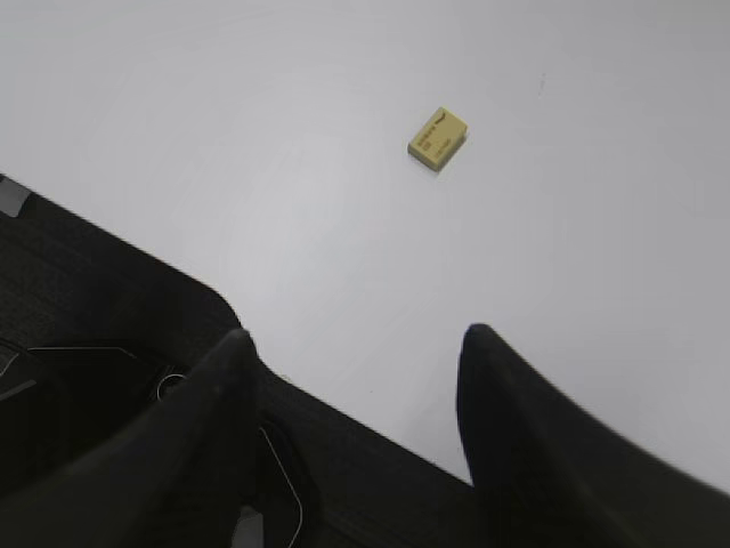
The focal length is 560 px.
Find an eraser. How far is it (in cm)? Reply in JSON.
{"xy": [441, 136], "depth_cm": 33.0}
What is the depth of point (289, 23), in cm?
36.3
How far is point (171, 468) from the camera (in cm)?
7.0
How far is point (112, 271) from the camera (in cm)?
103.3
